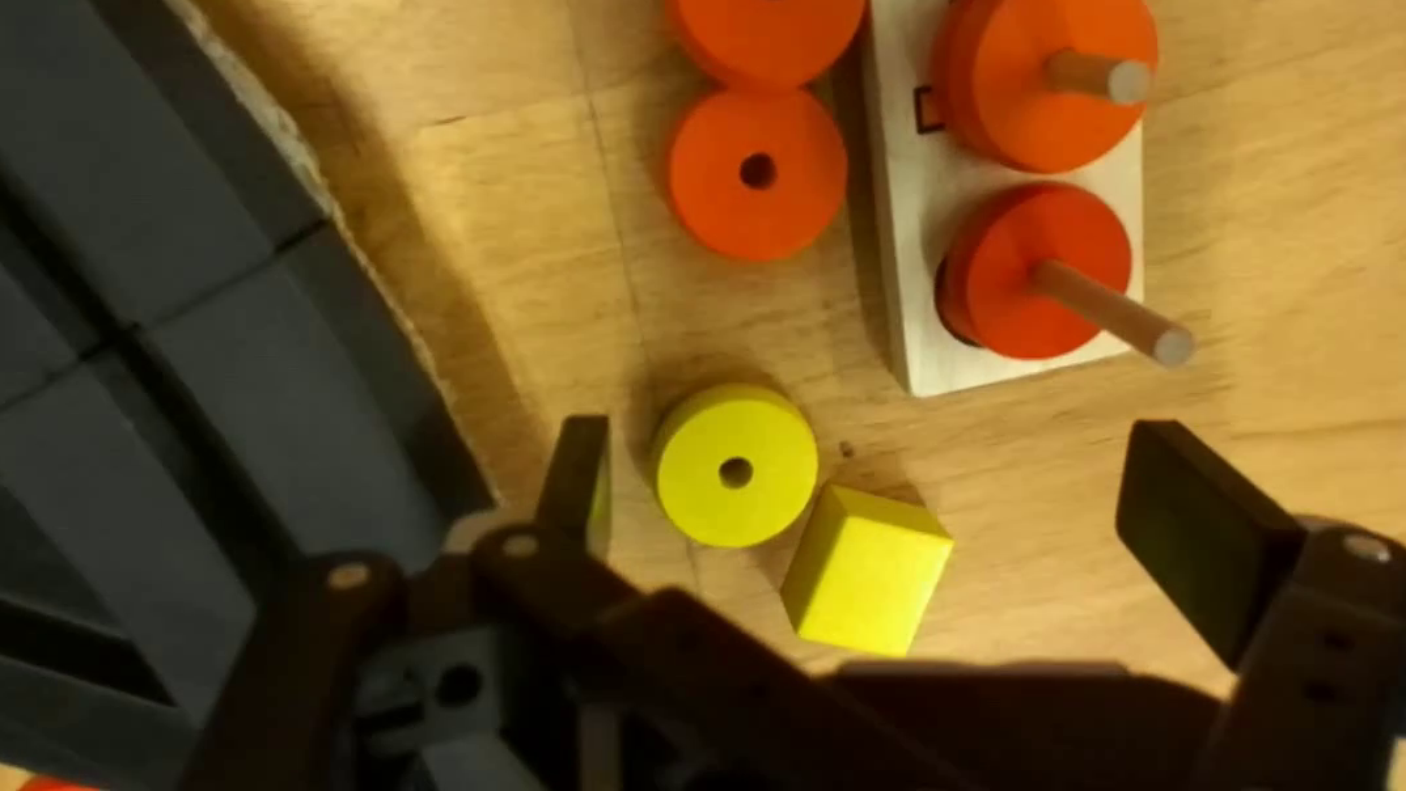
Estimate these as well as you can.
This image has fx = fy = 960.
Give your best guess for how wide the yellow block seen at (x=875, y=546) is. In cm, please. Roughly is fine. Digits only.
3
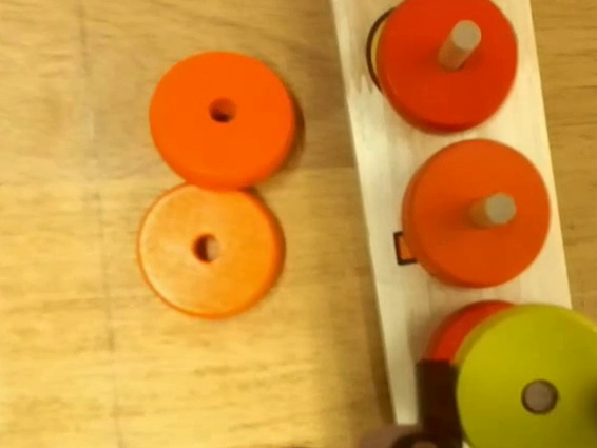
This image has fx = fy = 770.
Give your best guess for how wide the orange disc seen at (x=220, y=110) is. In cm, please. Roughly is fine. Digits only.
4
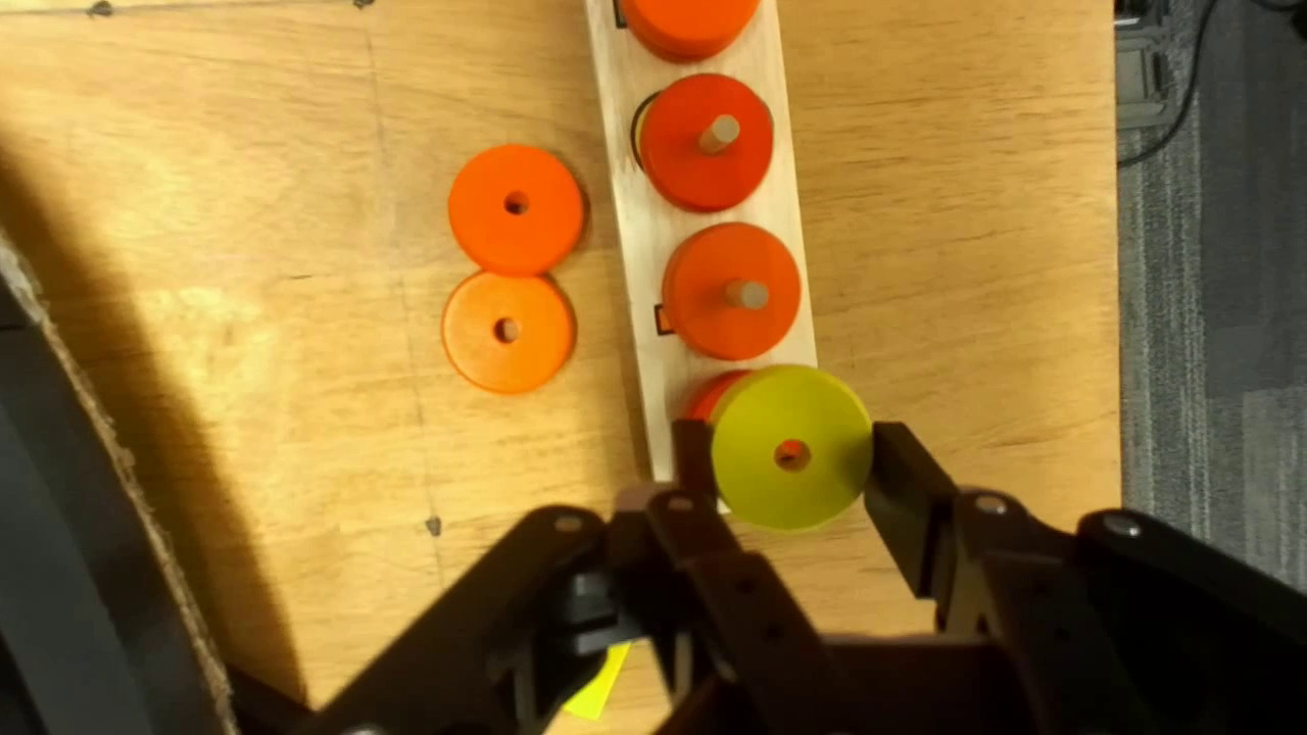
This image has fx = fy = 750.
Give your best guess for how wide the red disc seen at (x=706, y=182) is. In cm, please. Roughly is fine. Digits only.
4
